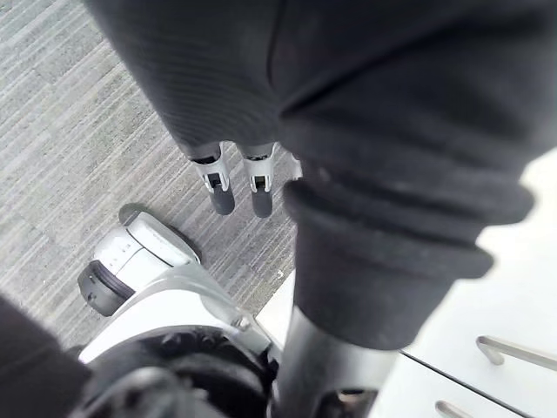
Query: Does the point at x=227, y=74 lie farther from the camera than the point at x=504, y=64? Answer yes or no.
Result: yes
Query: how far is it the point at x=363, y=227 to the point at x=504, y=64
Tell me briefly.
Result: ~0.040 meters
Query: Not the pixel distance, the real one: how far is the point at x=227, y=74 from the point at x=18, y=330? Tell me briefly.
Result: Roughly 0.086 meters.
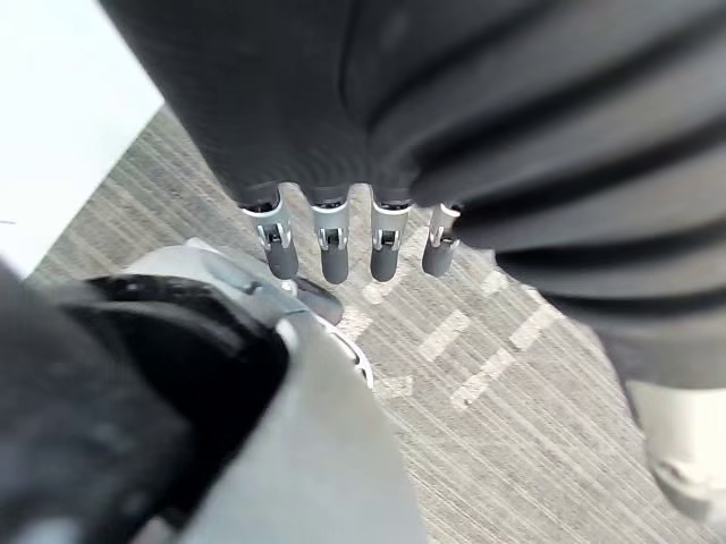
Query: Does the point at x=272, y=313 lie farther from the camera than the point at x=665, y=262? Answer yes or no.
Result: yes
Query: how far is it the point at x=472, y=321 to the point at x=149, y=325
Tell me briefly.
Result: ~0.629 meters
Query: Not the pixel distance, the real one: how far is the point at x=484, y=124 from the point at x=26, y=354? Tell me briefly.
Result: Roughly 0.094 meters.
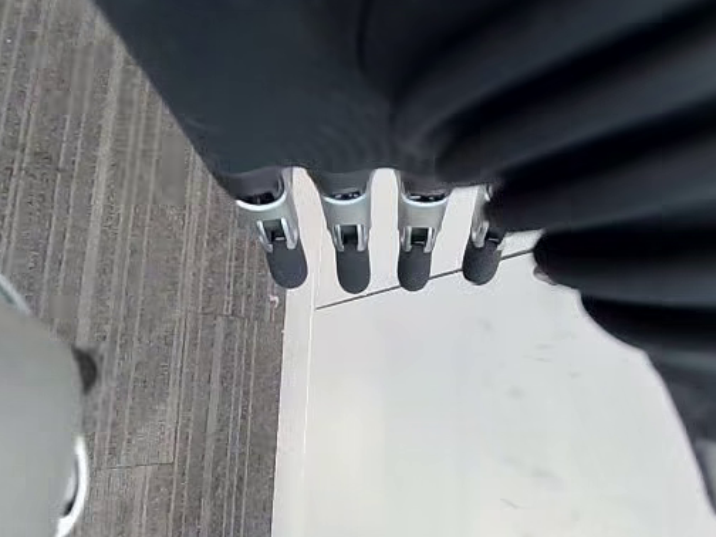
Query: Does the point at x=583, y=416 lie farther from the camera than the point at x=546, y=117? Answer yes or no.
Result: yes
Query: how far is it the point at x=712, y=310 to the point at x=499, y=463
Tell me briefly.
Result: ~0.299 meters
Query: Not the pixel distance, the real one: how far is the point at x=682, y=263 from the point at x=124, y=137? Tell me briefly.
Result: Roughly 0.732 meters.
